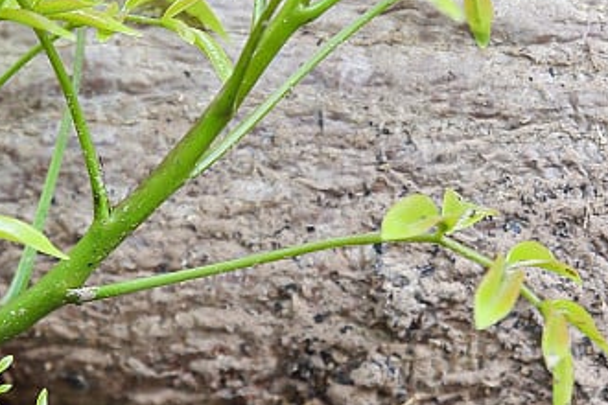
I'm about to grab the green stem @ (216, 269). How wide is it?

0.2 cm

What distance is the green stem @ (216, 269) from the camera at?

31.0 cm

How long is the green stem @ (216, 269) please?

5.3 cm

